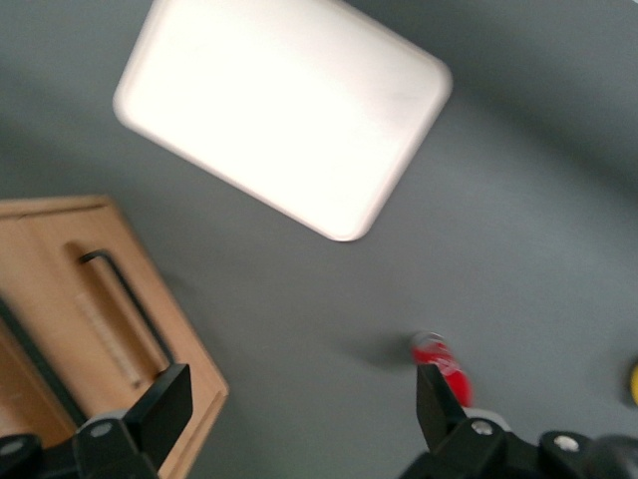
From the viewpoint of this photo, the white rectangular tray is 20.3 inches away.
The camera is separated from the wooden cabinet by 15.5 inches.
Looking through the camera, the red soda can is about 20.9 inches away.
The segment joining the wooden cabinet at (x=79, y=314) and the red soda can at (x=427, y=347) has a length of 16.7 inches.
